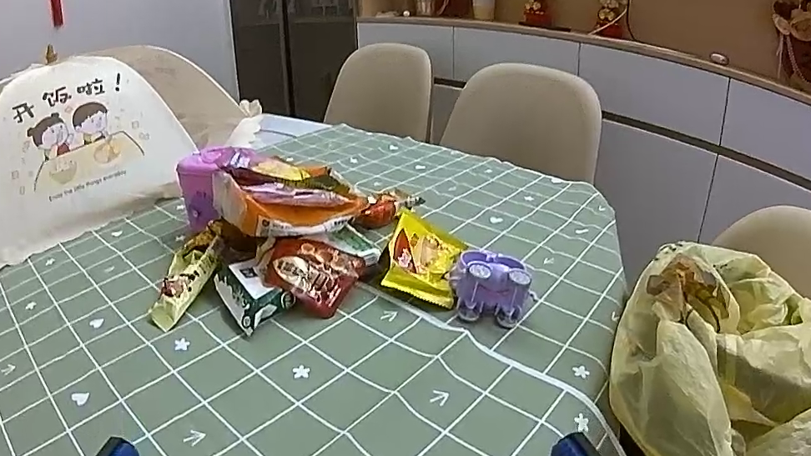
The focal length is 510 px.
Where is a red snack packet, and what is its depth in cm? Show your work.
Position in the image: (311, 271)
Endpoints: (275, 244), (346, 292)
Apparent size = √((346 - 275)² + (292 - 244)²) = 86 px
Real size ≈ 7.7 cm
Distance = focal length · real size / apparent size = 510 · 7.7 / 86 = 45.7 cm
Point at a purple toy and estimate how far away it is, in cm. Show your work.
Position in the image: (492, 282)
Endpoints: (485, 313), (496, 254)
Apparent size = √((496 - 485)² + (313 - 254)²) = 60 px
Real size ≈ 5.2 cm
Distance = focal length · real size / apparent size = 510 · 5.2 / 60 = 44.2 cm
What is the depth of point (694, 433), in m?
0.275
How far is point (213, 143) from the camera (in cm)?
84.8
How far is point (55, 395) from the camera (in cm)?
37.2
